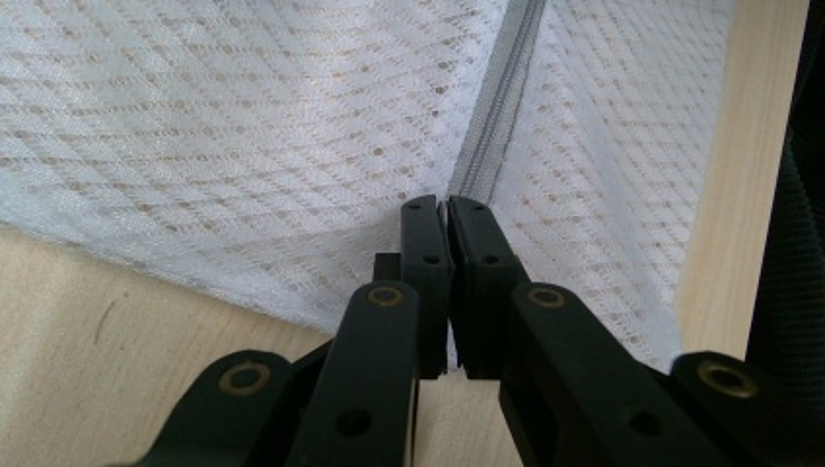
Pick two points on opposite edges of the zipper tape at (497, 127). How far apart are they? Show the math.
Physical size ≈ 1.2 cm
Edge pixels: (480, 91), (517, 103)
Apparent size = √((517 - 480)² + (103 - 91)²) = 39 px
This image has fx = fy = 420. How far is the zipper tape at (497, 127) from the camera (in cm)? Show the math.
Depth = focal length × physical size / apparent size = 420 × 1.2 / 39 = 12.9 cm
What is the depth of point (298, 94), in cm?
10.6
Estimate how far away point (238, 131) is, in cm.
10.1
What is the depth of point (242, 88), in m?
0.102
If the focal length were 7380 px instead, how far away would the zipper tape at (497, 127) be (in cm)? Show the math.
Depth = focal length × physical size / apparent size = 7380 × 1.2 / 39 = 227.1 cm
